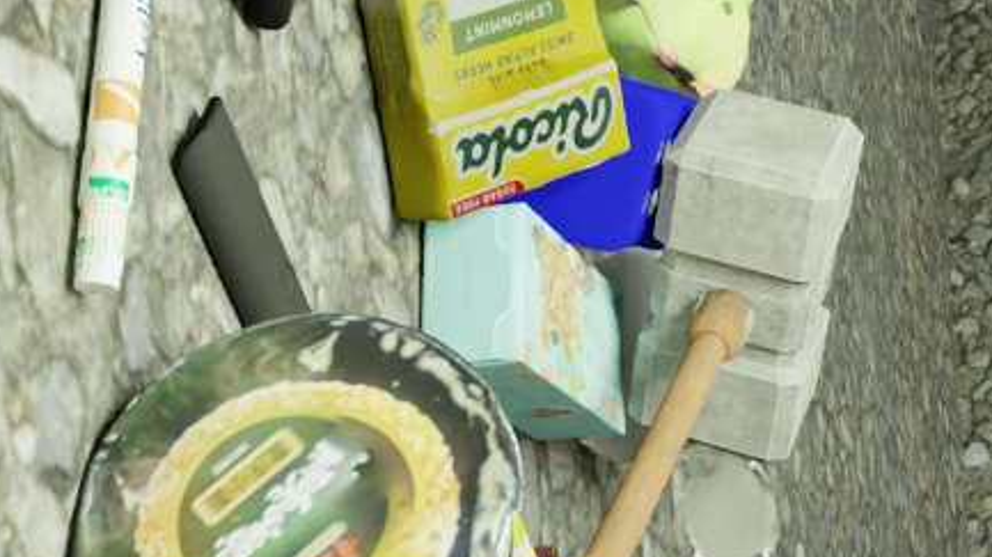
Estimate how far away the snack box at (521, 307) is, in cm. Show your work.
Endpoints: (521, 204), (521, 435)
Actual span ≈ 11.1 cm
Span in pixels = 435 − 204 = 231 px
Focal length ≈ 2100 px
Depth = focal length × actual span ÷ span in pixels = 2100 × 11.1 ÷ 231 = 100.9 cm
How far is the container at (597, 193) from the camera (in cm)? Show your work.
Endpoints: (626, 74), (571, 244)
Actual span ≈ 9.1 cm
Span in pixels = √((626 − 571)² + (244 − 74)²) = 179 px
Depth = focal length × actual span ÷ span in pixels = 2100 × 9.1 ÷ 179 = 106.8 cm
